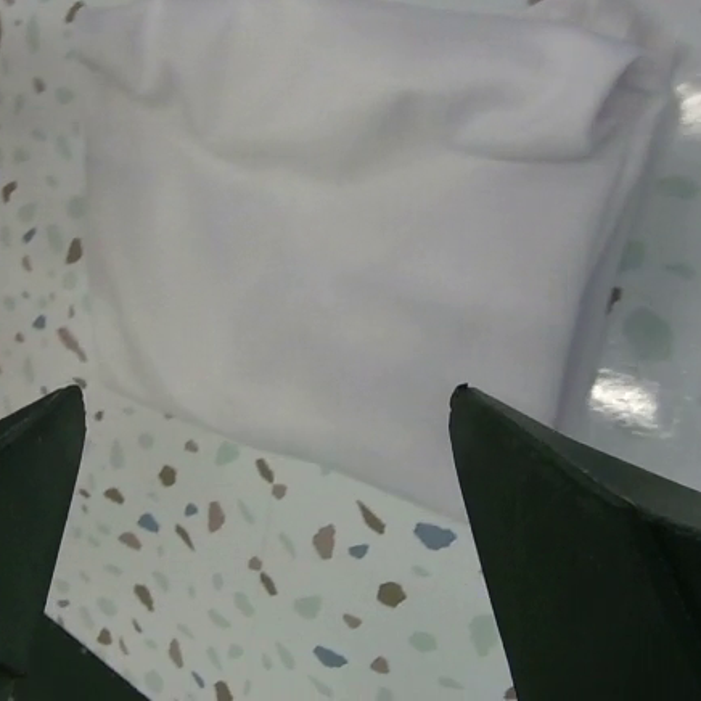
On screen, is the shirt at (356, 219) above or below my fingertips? above
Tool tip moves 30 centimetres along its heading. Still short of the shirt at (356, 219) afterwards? no
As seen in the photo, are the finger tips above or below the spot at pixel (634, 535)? above
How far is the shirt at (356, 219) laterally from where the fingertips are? 3.7 centimetres right
